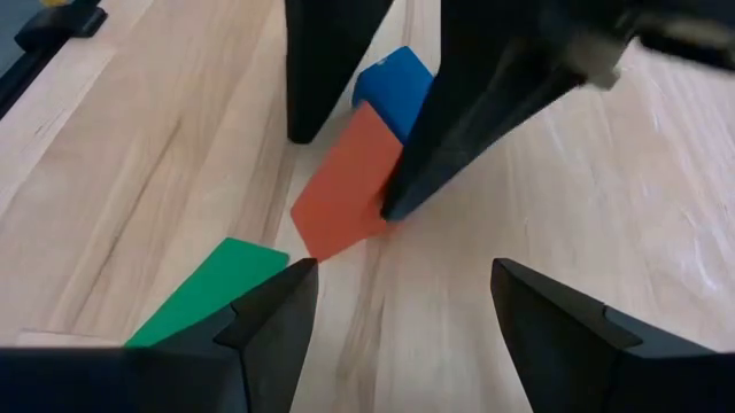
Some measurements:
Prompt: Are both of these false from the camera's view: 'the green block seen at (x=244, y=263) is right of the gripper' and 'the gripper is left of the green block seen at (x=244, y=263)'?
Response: yes

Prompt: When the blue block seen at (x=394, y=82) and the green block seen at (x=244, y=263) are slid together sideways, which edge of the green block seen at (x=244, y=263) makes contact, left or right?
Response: right

